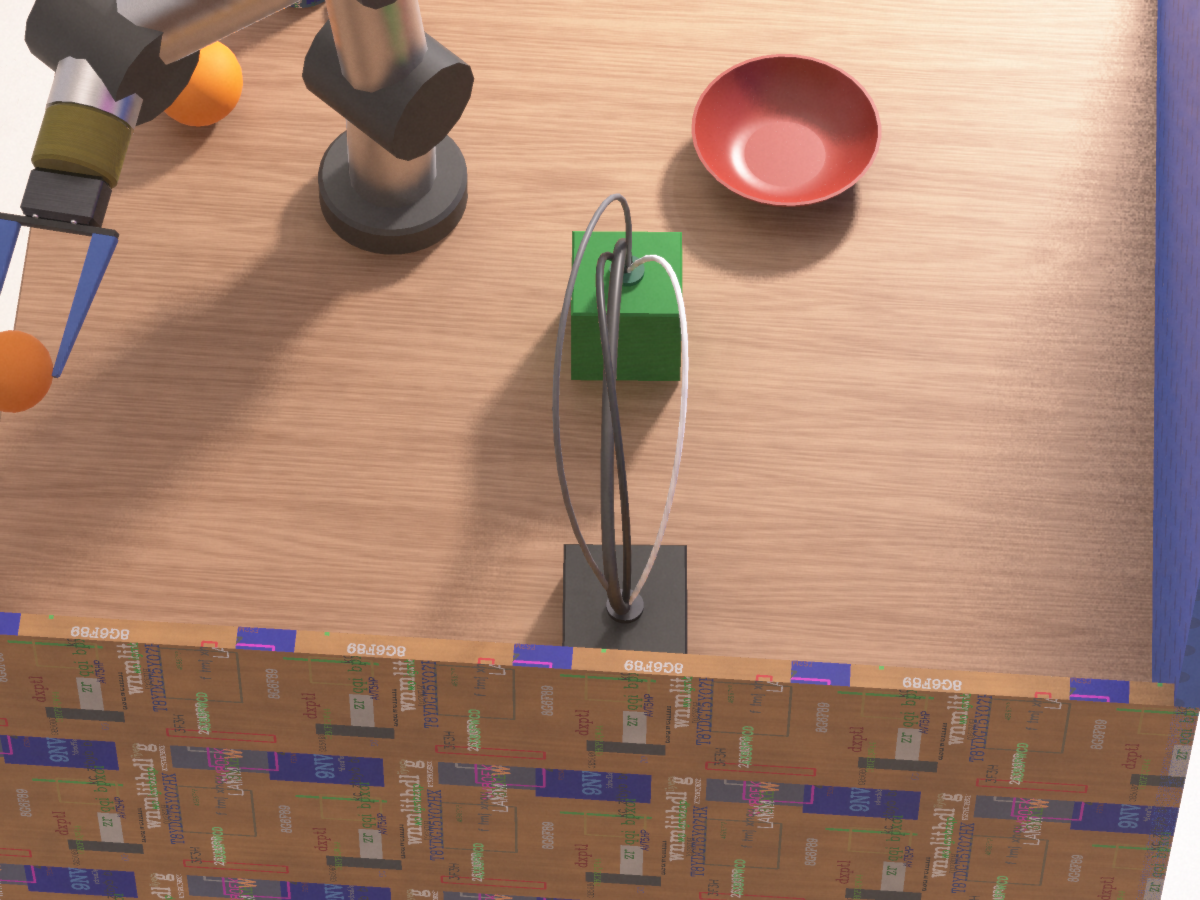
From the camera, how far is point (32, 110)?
5.514 meters

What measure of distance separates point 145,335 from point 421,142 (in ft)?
0.952

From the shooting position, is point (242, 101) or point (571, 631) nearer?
point (571, 631)

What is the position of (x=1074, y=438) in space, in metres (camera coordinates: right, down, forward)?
(0.395, -0.010, 4.185)

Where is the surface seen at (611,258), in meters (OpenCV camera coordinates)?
(0.009, -0.156, 4.097)

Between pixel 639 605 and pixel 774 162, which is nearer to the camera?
pixel 639 605

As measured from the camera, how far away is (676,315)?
4.134 m

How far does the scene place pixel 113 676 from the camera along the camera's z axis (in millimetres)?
3899

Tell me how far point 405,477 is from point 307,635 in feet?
1.082

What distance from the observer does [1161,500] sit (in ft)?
13.343

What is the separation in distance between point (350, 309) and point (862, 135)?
470 mm

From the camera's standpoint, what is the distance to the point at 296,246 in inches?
168.87

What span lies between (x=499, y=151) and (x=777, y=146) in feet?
0.789

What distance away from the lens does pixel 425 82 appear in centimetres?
411.7

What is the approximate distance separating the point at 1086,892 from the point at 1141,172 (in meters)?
0.656

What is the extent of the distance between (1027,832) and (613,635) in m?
0.366

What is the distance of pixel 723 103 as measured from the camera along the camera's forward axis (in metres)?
4.349

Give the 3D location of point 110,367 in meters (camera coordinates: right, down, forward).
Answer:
(-0.411, -0.069, 4.219)

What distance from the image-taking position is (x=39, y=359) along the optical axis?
396.9 cm

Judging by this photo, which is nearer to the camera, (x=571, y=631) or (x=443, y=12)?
(x=571, y=631)

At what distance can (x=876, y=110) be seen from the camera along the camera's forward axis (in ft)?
14.185
